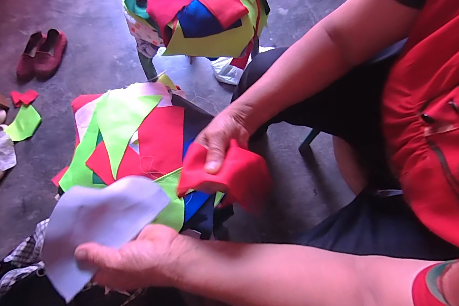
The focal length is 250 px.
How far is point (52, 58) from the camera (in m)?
0.961
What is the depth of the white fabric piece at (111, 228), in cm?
31.6
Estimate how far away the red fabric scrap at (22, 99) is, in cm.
94.3
